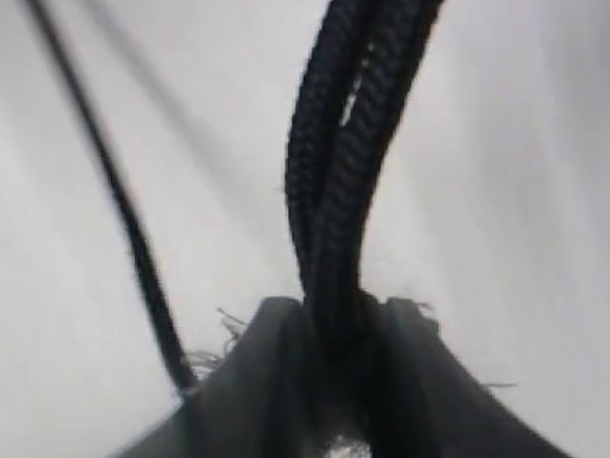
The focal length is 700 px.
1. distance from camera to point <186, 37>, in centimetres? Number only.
22.7
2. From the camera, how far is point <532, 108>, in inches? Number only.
6.7
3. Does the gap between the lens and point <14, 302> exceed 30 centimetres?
Yes
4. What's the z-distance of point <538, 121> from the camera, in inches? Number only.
6.7
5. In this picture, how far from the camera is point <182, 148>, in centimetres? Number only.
25.3
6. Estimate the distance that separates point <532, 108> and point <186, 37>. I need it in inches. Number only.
4.5
